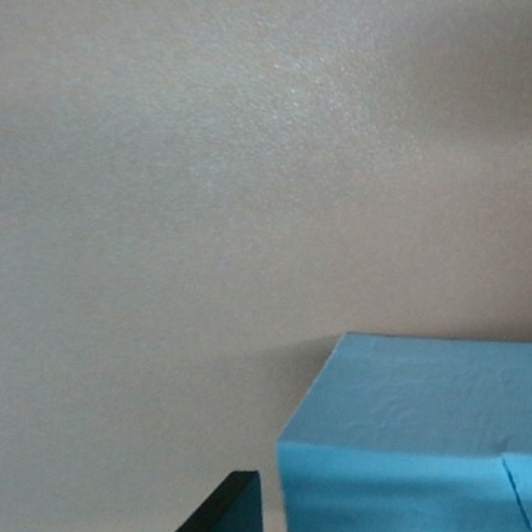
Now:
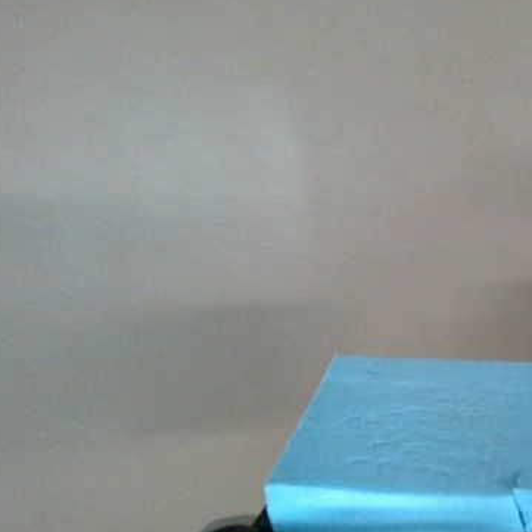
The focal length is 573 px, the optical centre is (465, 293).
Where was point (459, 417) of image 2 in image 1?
moved
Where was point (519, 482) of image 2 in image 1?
moved
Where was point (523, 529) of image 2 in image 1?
moved
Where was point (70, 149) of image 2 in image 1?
[222, 23]
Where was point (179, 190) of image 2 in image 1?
[454, 95]
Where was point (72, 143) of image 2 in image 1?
[227, 9]
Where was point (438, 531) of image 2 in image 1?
moved
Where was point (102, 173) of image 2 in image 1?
[292, 70]
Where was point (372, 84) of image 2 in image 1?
out of view
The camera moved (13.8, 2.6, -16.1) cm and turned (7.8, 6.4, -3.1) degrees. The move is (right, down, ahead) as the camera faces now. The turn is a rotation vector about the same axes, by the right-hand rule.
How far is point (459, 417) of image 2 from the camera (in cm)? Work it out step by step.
Match in image 1: it moved, so can't triangulate
Depth by eye ≈ 13.5 cm
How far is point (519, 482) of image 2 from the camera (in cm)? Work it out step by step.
Match in image 1: it moved, so can't triangulate
Depth by eye ≈ 11.5 cm
